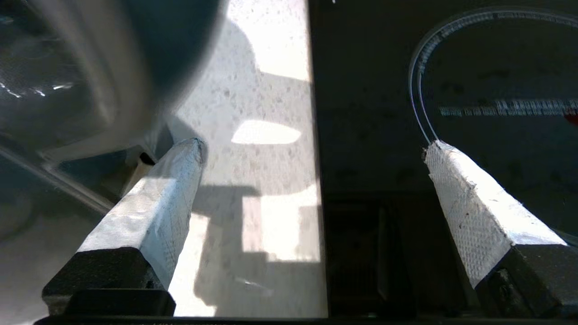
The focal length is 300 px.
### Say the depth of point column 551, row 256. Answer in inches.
Around 2.8 inches.

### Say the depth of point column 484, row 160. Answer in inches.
Around 6.9 inches.

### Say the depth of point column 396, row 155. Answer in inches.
Around 7.0 inches.

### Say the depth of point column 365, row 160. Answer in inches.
Around 6.9 inches.

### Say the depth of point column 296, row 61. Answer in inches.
Around 8.5 inches.

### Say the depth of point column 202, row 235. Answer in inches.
Around 6.2 inches.

